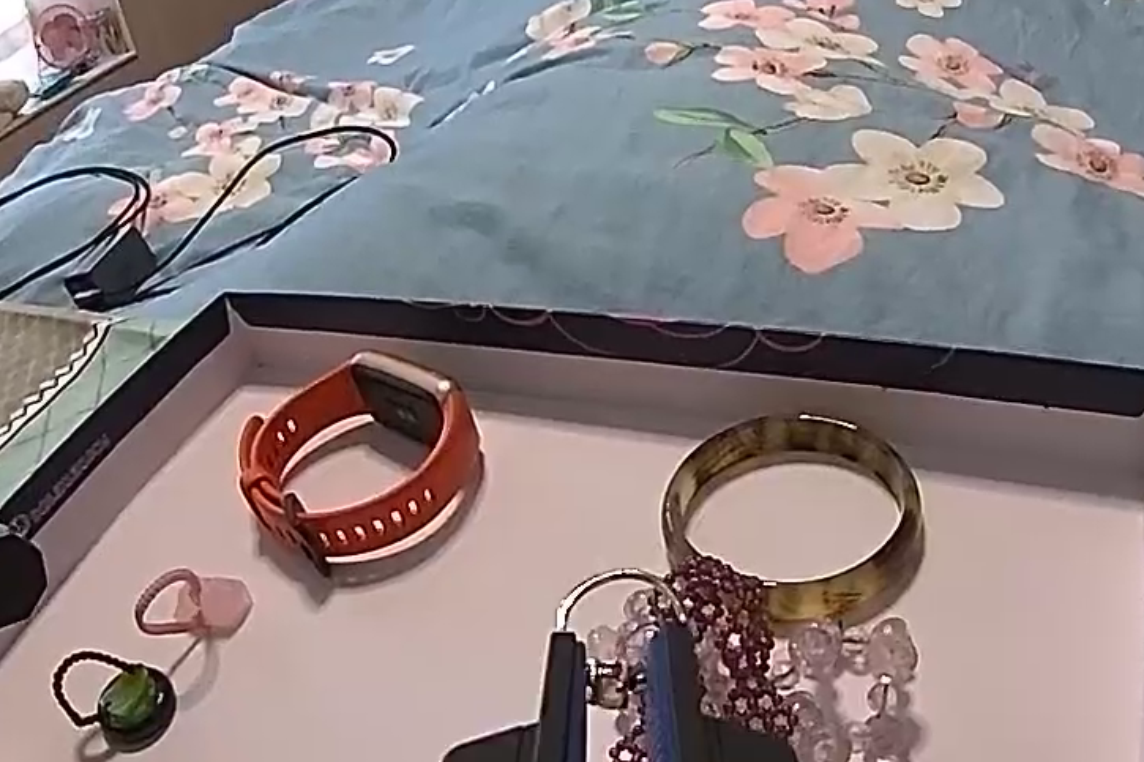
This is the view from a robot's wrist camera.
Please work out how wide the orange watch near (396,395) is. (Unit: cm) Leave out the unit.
6.4
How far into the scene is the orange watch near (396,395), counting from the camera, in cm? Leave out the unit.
26.5
